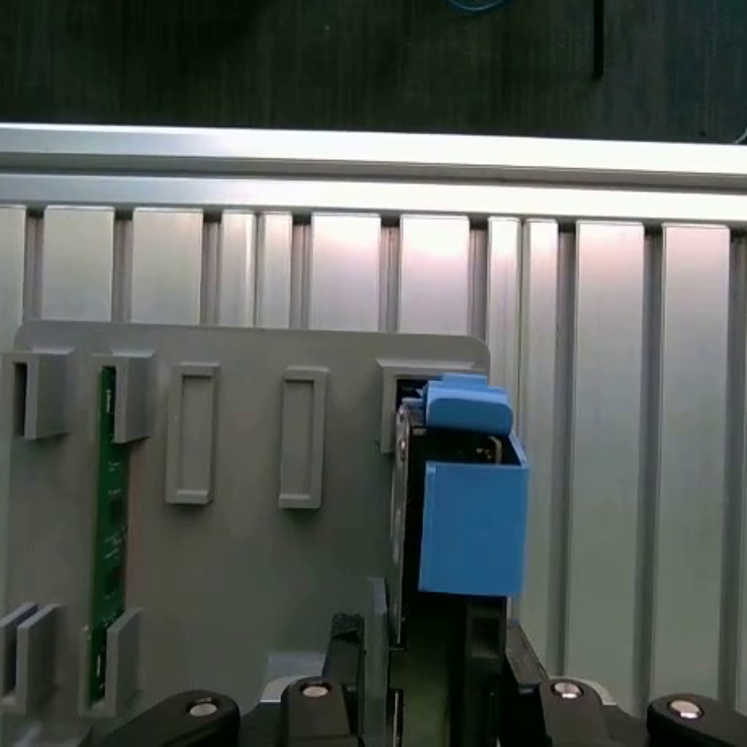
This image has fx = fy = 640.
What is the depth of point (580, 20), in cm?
111.5
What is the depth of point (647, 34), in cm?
112.4
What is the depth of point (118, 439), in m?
0.25
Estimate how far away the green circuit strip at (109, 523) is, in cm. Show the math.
True span ~ 12.3 cm
Opposite edges: (103, 696), (115, 396)
Apparent span = sqrt((115 - 103)**2 + (696 - 396)**2) = 300 px
Distance from the camera = focal length * true span / apparent span = 640 * 12.3 / 300 = 26.2 cm
